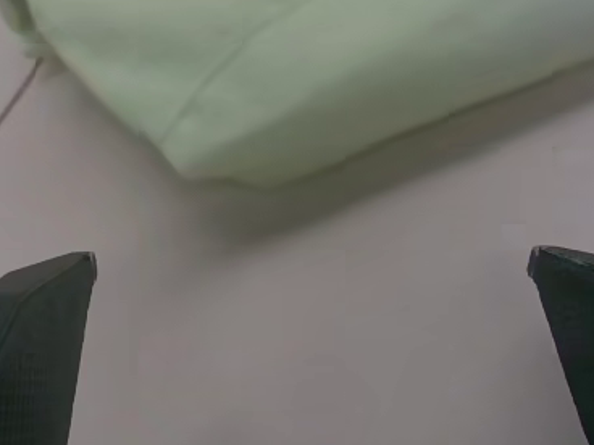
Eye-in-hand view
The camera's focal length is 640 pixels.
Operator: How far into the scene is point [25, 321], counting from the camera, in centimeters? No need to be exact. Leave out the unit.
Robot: 7
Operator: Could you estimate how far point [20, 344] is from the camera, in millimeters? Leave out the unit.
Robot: 68
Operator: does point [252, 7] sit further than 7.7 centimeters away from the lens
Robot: Yes
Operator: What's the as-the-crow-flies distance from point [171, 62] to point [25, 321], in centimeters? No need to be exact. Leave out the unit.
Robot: 9
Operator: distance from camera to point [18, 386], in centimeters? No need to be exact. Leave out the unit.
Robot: 7
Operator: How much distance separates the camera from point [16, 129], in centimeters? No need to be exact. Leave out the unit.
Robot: 23
